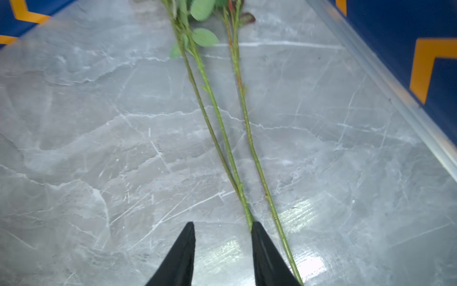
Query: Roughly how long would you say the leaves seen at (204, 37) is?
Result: Around 32 mm
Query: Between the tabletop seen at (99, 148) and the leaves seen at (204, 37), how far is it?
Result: Around 207 mm
